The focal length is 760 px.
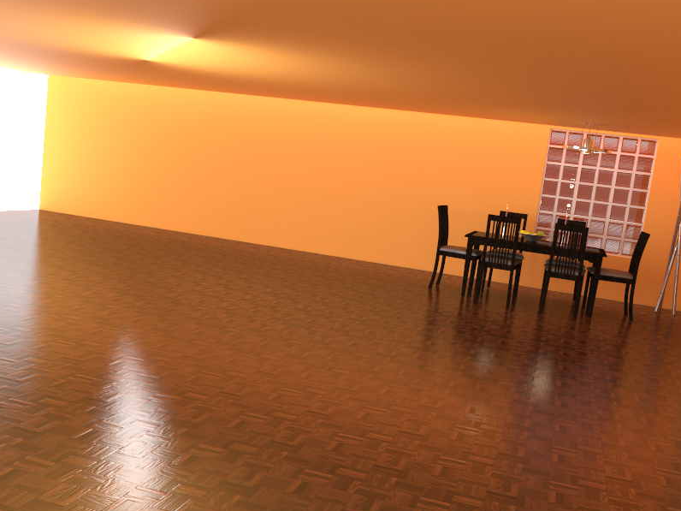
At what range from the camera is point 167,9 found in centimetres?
365

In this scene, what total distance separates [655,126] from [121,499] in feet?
18.4

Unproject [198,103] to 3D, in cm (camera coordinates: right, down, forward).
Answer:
(-172, -184, 923)

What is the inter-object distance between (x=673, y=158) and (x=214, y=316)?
524 cm

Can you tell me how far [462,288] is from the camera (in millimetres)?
7075

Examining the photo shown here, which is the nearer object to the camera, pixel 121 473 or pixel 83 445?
pixel 121 473

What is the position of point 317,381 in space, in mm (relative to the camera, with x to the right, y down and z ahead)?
(-114, 631, 3801)

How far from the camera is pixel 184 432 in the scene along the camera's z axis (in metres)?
2.91

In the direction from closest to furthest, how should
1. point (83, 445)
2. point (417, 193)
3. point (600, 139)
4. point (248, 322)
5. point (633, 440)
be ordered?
1. point (83, 445)
2. point (633, 440)
3. point (248, 322)
4. point (600, 139)
5. point (417, 193)

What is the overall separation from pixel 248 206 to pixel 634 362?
5.24 m

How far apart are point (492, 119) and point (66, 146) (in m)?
5.48

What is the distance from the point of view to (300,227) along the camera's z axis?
898cm

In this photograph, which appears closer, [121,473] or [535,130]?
[121,473]

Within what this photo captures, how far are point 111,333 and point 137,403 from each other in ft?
3.83

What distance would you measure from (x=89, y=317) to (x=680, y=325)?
5.19m

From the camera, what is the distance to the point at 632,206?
26.0 feet

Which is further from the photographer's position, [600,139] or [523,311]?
[600,139]

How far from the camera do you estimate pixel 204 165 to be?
9.28 meters

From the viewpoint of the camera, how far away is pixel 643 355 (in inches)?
212

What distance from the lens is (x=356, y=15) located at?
3.23 metres

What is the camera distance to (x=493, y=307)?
262 inches

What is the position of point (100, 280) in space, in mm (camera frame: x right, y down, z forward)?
(-1809, 187, 5722)

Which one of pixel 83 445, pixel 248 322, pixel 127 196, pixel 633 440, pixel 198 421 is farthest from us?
pixel 127 196
